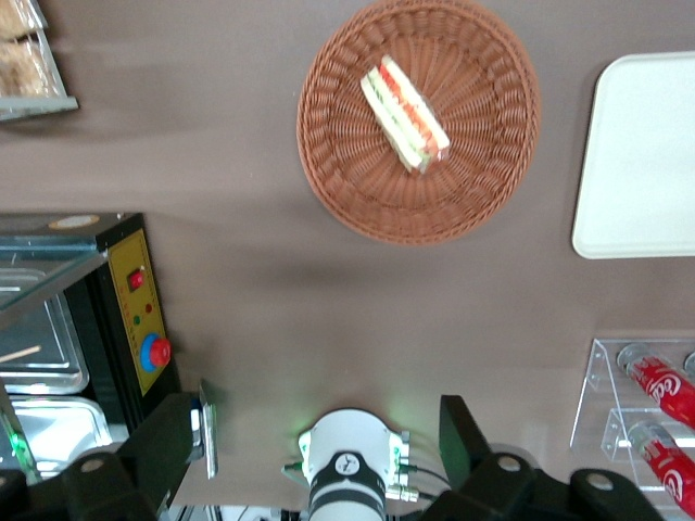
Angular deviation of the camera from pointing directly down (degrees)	22
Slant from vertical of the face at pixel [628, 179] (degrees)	90
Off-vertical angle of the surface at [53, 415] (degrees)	89
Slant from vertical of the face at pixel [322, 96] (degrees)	30
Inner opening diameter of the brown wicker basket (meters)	0.274
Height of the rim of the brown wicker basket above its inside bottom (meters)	0.045
